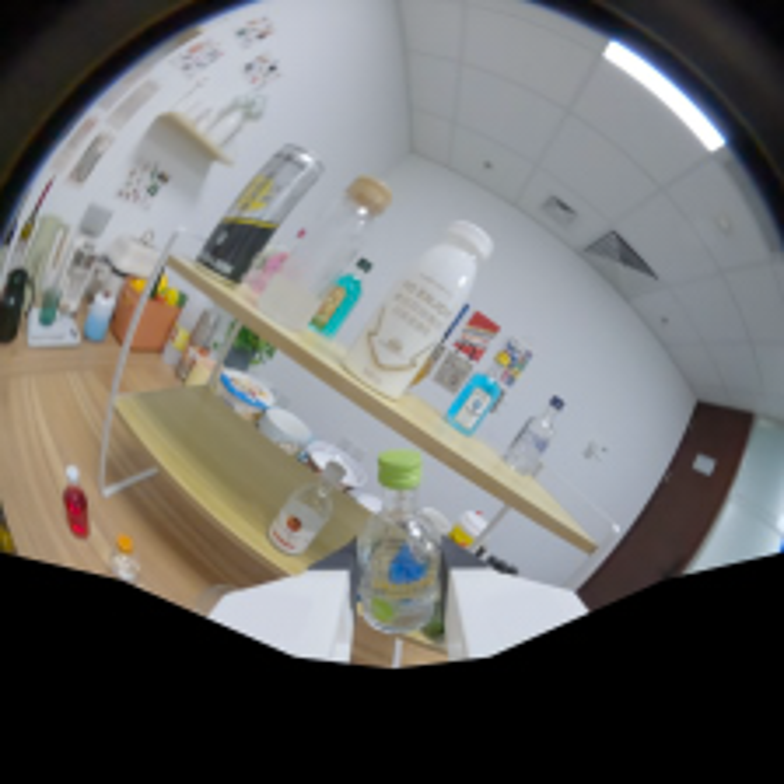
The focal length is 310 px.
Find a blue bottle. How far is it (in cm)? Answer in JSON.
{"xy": [348, 288], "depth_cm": 32.1}
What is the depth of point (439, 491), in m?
2.087
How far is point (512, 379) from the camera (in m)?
1.950
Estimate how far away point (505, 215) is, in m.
1.893
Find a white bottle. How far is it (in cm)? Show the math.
Position in the image: (418, 313)
Endpoints: (397, 288), (449, 324)
Size in the image = sqrt((449 - 397)^2 + (324 - 288)^2) = 63 px
Real size ≈ 4.5 cm
Depth = focal length * real size / size in the image = 310 * 4.5 / 63 = 22.1 cm
